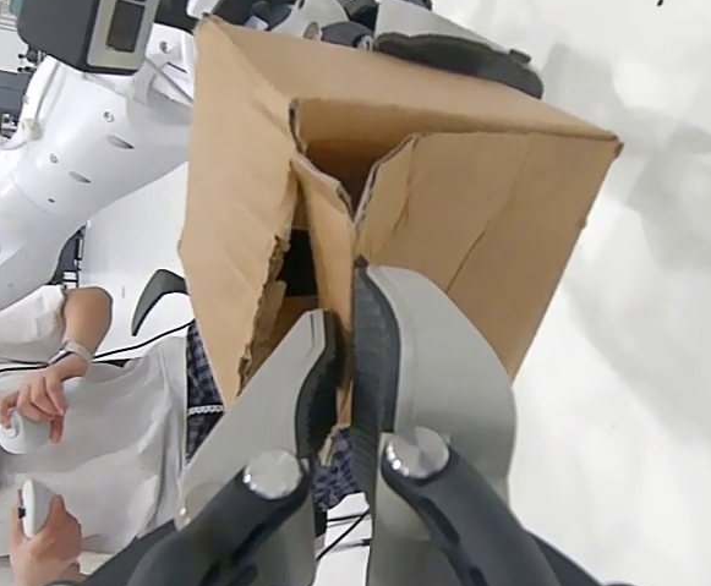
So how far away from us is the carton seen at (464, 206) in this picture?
~140 millimetres.
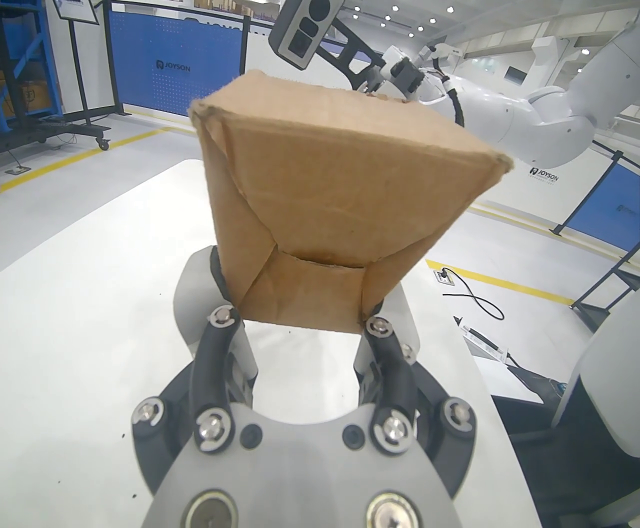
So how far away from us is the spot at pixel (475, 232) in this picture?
~2393 millimetres.
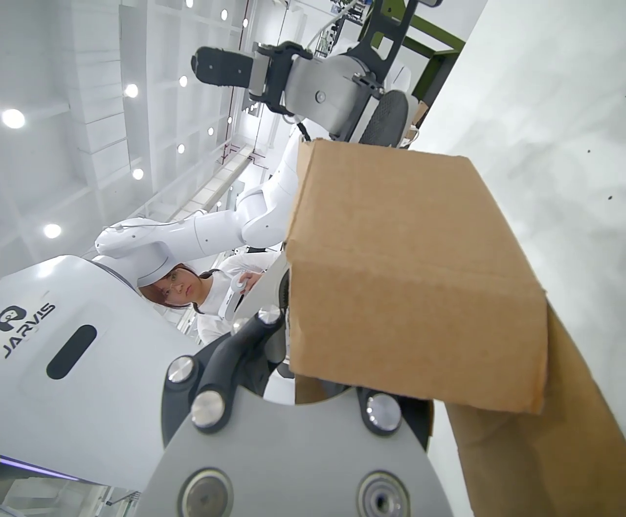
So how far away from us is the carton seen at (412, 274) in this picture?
~59 millimetres.
